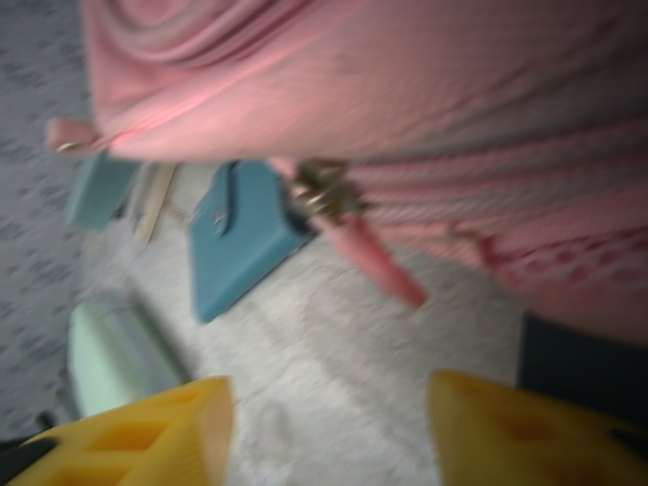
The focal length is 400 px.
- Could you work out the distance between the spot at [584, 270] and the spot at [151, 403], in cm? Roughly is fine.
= 8
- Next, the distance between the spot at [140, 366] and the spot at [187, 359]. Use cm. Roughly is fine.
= 3
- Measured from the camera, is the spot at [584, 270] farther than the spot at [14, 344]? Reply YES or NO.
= NO
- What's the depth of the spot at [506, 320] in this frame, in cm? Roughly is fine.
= 12
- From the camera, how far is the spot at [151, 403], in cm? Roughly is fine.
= 8
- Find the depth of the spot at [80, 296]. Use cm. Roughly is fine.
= 56
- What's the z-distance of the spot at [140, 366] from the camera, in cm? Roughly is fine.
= 26
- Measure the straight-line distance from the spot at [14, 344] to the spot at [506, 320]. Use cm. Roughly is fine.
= 70
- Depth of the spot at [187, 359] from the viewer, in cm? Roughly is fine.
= 28
